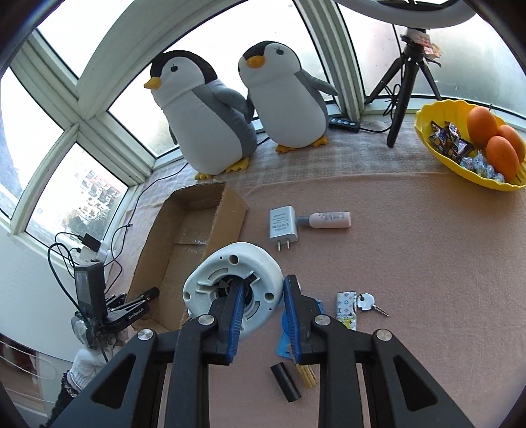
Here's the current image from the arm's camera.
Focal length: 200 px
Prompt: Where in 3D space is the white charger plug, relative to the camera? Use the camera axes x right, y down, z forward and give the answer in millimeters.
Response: (26, 2, 268)

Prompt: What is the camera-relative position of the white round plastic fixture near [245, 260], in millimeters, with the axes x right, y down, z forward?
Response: (-9, 16, 104)

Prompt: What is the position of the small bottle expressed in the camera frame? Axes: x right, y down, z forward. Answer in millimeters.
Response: (74, -11, 257)

